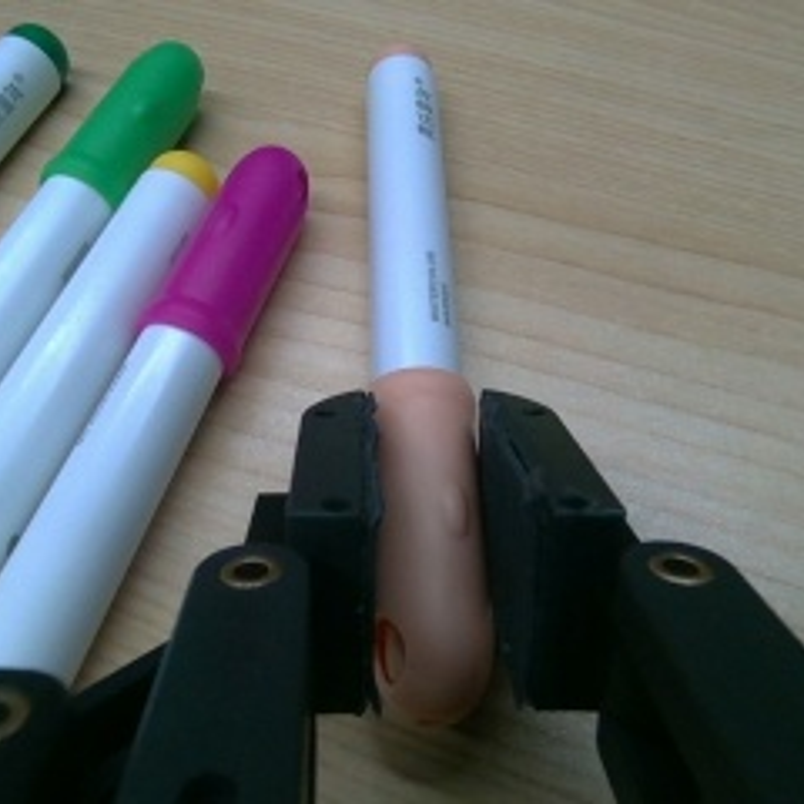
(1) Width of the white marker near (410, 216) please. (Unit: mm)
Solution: 13 millimeters wide.
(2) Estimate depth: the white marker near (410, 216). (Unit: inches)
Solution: 4.7 inches from the camera.
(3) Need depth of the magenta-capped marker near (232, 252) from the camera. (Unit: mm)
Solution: The depth is 128 millimeters.
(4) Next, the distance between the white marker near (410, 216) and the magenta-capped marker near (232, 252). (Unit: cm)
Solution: That's roughly 3.2 centimeters.
